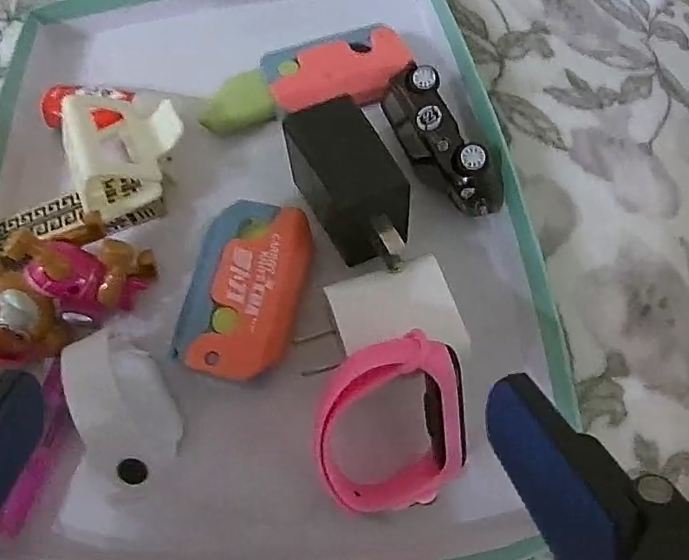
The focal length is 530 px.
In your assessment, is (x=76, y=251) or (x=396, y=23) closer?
(x=76, y=251)

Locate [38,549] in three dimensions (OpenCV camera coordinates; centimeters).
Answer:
(-11.9, 11.6, 17.3)

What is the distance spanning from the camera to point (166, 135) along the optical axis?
210 mm

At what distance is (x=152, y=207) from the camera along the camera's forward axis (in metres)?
0.218

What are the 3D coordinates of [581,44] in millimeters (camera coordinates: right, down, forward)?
(148, -134, 276)

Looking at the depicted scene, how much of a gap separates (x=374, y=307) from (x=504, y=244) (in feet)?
0.242

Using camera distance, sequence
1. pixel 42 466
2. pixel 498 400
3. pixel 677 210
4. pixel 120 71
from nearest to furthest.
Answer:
pixel 498 400 < pixel 42 466 < pixel 677 210 < pixel 120 71

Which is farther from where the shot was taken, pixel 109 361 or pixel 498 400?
pixel 109 361

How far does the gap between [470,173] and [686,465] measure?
16.5 centimetres

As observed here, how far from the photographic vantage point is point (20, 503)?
0.174 m

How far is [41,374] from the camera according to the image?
19.7 centimetres

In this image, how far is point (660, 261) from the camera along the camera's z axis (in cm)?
22.7

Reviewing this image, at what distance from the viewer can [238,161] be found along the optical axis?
0.238 m

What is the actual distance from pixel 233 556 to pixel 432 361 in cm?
10.4

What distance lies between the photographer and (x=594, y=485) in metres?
0.077

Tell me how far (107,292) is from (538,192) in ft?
0.639

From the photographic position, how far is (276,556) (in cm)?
18.0

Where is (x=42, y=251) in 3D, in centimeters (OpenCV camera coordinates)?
(-10.9, -0.8, 17.2)

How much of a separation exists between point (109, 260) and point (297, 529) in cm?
12.4

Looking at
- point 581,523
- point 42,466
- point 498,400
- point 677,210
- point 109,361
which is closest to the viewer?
point 581,523

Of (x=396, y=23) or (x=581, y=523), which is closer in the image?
(x=581, y=523)

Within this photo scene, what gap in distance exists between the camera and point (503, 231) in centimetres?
22.4

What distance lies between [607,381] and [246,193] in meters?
0.180
